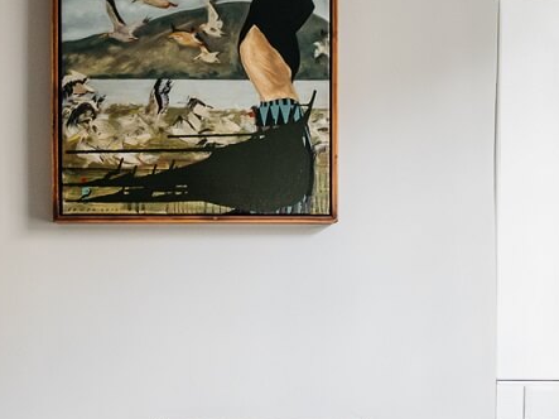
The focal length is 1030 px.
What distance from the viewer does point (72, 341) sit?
2.34 metres

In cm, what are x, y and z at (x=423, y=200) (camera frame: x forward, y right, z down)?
(242, 33, -2)

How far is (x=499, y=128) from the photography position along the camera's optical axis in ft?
8.16

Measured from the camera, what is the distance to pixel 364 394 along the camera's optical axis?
2382 mm

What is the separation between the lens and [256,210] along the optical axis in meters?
2.34

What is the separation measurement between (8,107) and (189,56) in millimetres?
437

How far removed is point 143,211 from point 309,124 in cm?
43

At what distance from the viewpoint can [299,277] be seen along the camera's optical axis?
94.0 inches

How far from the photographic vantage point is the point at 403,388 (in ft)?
7.85

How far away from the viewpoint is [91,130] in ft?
7.64

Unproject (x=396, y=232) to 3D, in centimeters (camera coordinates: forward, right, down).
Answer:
(241, 27, 6)

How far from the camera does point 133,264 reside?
7.75 ft

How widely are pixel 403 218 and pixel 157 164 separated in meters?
0.58

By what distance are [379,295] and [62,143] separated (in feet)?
2.64

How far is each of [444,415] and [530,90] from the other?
0.79 m

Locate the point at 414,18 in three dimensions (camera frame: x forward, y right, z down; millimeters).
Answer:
(2448, 309, -438)

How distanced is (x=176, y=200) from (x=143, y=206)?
0.08m

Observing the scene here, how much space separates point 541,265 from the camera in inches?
97.5
